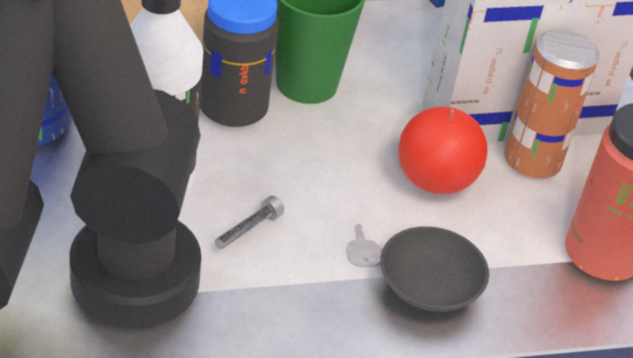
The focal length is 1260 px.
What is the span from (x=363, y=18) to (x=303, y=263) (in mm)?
344

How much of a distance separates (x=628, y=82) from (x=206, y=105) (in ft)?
1.39

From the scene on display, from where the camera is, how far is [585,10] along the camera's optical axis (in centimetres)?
106.0

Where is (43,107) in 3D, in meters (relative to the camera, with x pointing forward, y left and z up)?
(0.819, 0.178, 0.046)

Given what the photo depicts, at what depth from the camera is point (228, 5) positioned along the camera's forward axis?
41.38 inches

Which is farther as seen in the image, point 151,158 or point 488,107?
point 488,107

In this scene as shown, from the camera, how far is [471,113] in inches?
43.93

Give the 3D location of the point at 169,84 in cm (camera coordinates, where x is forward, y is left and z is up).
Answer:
(96.2, 11.3, 7.2)

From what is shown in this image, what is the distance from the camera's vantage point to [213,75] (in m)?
1.08

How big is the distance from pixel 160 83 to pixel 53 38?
18.0 cm

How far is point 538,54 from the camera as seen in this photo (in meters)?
1.04

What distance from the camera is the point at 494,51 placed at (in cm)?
106.9

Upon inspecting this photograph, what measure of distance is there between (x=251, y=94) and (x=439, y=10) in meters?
0.28

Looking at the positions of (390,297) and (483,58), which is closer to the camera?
(390,297)

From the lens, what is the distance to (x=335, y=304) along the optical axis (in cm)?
98.8

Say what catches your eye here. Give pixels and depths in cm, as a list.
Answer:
- key [363,250]: 102.8 cm
- bowl [434,268]: 102.1 cm

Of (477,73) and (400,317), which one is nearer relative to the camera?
(400,317)

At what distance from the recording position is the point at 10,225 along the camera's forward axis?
852 millimetres
